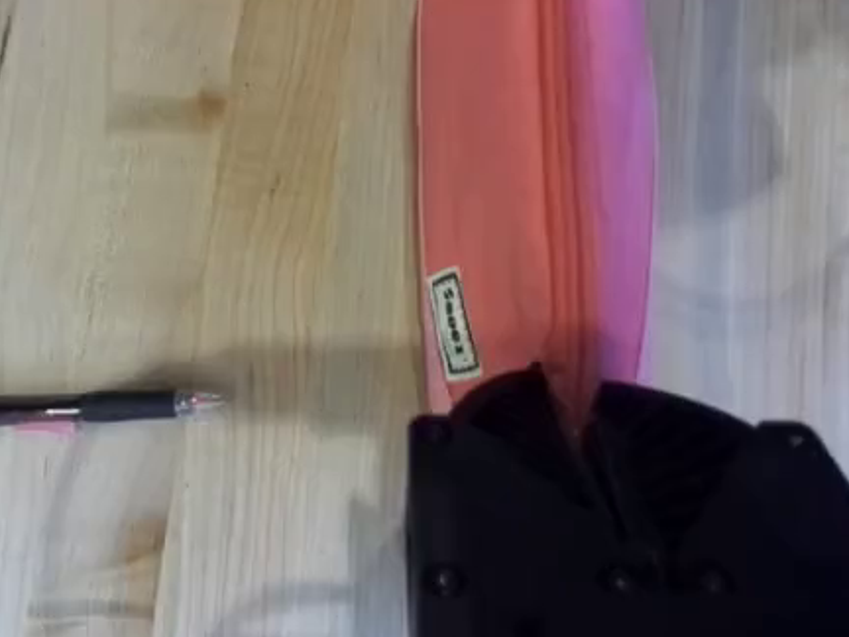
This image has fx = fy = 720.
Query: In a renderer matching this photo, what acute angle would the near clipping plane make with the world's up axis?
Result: 79°
